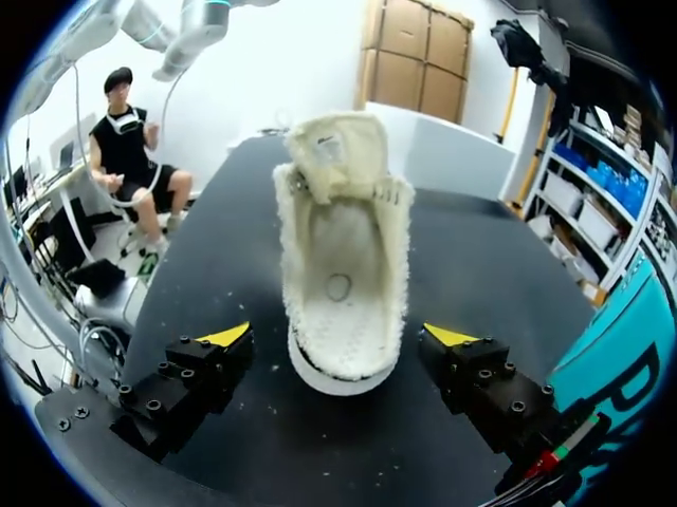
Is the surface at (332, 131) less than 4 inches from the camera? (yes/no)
no
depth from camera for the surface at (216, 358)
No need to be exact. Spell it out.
three inches
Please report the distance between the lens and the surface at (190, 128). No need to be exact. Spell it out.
forty-eight inches
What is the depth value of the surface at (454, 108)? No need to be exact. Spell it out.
fifty inches
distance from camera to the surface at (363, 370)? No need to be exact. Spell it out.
four inches
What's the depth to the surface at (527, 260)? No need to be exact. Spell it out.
eleven inches
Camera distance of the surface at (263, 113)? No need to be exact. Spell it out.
fifty inches
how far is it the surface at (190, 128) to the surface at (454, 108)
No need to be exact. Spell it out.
seventy-eight inches
